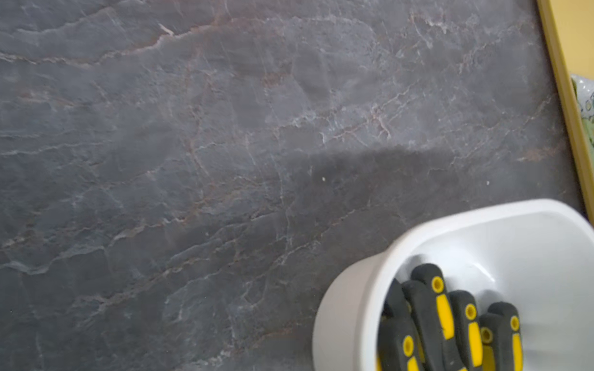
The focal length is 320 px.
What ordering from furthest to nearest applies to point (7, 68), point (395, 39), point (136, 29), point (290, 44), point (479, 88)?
point (479, 88) > point (395, 39) > point (290, 44) > point (136, 29) > point (7, 68)

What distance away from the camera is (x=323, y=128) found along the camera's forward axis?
192 millimetres

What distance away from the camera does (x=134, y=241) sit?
0.14m

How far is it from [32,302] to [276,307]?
97 mm

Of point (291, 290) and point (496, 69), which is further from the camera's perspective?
point (496, 69)

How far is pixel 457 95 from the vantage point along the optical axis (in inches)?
9.69

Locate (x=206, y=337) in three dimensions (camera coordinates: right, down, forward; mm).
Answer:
(-40, 63, 140)

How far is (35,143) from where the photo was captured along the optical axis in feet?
0.45

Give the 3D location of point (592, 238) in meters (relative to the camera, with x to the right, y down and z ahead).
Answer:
(0.141, 0.024, 0.147)

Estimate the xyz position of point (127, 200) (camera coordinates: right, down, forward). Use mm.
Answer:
(-74, 7, 144)

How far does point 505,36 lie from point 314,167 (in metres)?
0.24

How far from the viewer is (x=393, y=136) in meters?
0.21

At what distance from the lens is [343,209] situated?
7.20 inches

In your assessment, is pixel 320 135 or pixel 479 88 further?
pixel 479 88

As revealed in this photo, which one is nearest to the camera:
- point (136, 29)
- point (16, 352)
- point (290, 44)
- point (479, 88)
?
point (16, 352)

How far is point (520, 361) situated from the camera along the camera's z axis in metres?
0.16

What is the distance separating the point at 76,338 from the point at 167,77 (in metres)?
0.12

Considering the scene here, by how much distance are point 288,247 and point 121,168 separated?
0.275ft

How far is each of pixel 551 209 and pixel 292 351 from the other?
135 millimetres

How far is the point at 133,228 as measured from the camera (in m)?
0.14

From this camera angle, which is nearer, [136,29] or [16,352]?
[16,352]

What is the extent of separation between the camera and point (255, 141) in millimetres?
174

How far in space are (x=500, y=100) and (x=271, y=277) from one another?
23.6cm
